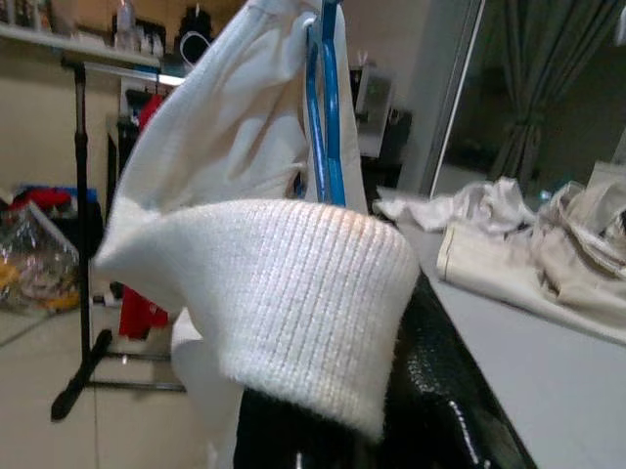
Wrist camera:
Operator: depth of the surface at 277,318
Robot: The depth is 54 millimetres.
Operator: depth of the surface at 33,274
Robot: The depth is 1357 millimetres.
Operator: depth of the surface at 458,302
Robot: The depth is 454 millimetres.
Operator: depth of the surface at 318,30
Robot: The depth is 137 millimetres.
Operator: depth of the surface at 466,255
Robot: The depth is 566 millimetres.
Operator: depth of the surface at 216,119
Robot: The depth is 157 millimetres.
